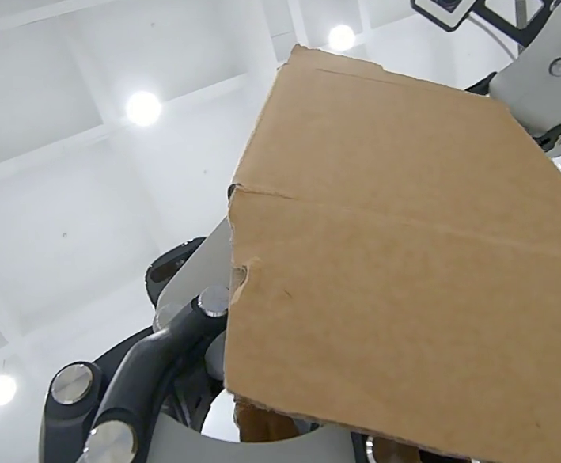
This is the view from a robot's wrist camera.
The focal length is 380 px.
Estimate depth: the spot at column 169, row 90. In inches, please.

That's 140.1 inches.

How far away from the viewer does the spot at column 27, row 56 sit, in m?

That's 3.069 meters.

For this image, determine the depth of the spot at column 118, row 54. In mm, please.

About 3294 millimeters from the camera.

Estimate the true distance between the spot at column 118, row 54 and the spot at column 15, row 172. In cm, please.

Roughly 145.4 centimeters.

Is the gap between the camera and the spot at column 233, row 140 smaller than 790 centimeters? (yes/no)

yes

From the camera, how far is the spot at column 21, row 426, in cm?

It's about 438.4 centimeters away.

